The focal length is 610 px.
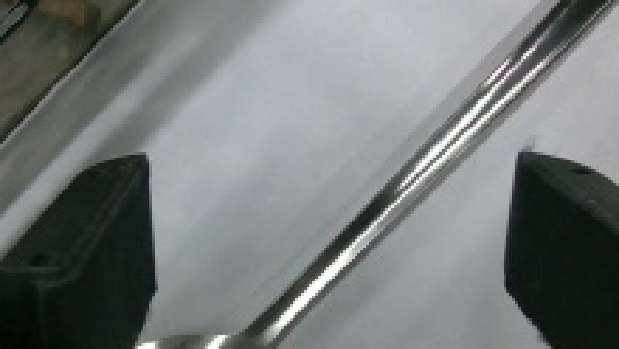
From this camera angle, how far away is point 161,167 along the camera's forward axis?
5.32 inches

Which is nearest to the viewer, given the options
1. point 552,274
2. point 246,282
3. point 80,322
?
point 80,322

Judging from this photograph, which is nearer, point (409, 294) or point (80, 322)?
point (80, 322)

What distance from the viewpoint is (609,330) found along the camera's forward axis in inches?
3.00

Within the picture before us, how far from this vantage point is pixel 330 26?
0.142 m

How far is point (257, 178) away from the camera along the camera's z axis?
136 mm

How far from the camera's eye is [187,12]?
0.141m

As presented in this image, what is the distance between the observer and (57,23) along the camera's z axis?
4.62 inches

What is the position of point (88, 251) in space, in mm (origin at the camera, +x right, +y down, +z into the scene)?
(-25, 9, 69)

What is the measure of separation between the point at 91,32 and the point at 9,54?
0.023m

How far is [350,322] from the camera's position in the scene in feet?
0.431

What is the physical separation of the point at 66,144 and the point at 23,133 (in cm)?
1.0

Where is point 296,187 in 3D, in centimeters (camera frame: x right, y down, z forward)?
(-0.3, 0.3, 13.6)

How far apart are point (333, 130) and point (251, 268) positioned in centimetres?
3.6

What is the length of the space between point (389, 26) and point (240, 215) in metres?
0.056

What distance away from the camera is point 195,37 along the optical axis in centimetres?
14.0

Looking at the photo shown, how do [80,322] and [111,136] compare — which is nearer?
[80,322]

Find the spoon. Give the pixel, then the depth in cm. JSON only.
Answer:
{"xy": [392, 195], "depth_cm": 13.6}
